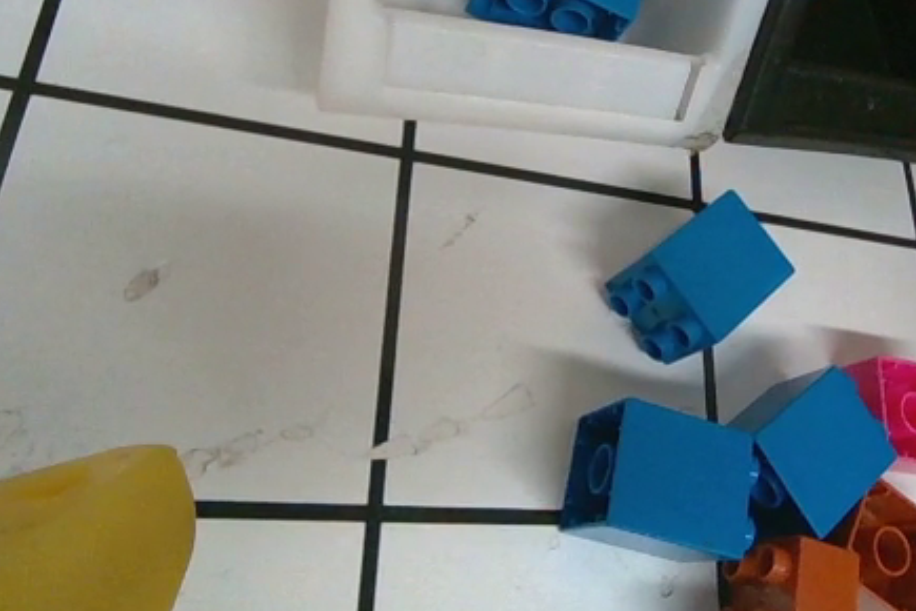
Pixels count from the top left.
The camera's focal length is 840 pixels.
need width of the blue lego @ (719, 268)
Measure in centimeters. Round it. Number only.
=> 3
The blue lego @ (719, 268) — real length? Measure in centimeters. Round it. Number only.
=> 5
Depth of the large blue brick @ (662, 479) from the viewer? Measure in centimeters. Round it. Number only.
=> 21
